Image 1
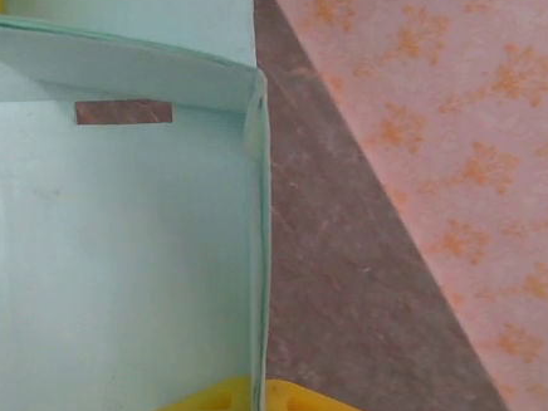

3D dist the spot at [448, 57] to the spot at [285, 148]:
17.0 cm
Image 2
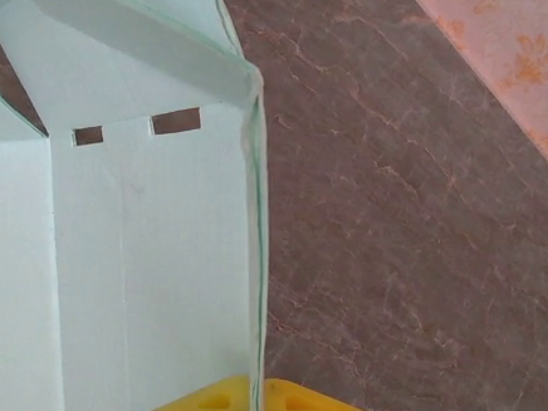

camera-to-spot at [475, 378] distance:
36.8 cm
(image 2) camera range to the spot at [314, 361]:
32.7 cm
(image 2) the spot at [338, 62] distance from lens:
40.9 cm
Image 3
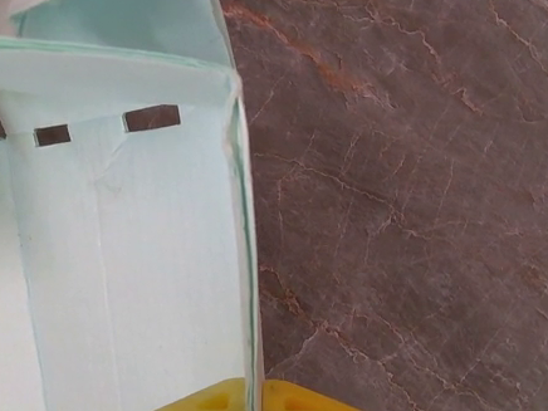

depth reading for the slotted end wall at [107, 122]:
19.5 cm
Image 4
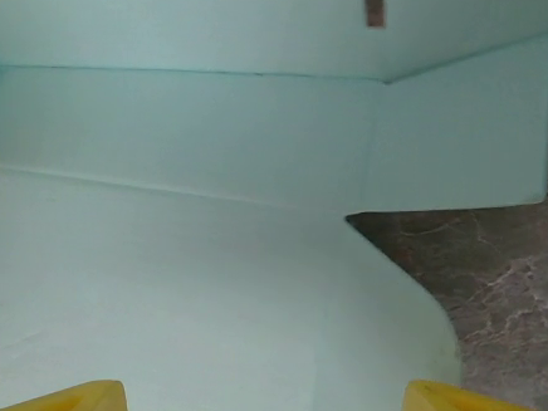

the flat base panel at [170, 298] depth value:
15.6 cm
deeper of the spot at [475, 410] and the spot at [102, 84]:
the spot at [102, 84]
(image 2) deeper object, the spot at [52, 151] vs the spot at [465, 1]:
the spot at [465, 1]
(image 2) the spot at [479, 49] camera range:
47.5 cm
